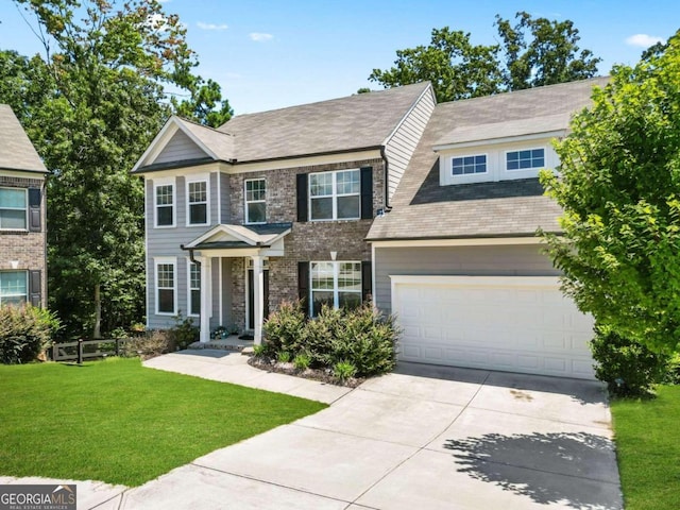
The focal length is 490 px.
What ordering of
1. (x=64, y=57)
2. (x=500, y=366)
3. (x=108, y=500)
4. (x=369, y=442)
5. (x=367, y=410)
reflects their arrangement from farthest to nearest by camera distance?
(x=64, y=57), (x=500, y=366), (x=367, y=410), (x=369, y=442), (x=108, y=500)

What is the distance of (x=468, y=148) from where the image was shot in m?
14.3

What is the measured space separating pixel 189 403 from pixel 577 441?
23.8 ft

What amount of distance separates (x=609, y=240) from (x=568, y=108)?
1129 centimetres

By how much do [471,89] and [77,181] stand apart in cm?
2333

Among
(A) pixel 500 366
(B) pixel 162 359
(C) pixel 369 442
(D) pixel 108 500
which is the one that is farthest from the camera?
(B) pixel 162 359

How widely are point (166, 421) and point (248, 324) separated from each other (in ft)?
27.3

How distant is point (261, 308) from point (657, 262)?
11.1 m

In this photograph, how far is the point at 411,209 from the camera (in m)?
14.2

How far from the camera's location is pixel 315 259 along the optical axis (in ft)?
51.0

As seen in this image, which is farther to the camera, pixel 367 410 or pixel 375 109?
pixel 375 109

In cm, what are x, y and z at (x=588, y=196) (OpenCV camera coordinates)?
(347, -82, 679)

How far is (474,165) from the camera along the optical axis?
14.4 m

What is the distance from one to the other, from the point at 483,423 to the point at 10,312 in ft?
48.0

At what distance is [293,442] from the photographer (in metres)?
7.93

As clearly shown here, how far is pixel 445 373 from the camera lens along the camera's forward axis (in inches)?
485

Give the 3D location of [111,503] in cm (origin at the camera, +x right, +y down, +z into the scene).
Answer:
(-274, 297, 582)

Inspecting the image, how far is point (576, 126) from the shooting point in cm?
733

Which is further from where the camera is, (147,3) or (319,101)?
(147,3)

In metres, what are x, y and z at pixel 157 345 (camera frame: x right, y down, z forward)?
(-5.78, 2.88, 15.41)

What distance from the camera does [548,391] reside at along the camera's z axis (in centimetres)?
1075

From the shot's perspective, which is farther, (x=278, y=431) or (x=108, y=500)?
(x=278, y=431)

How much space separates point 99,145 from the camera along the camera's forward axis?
21.6 m
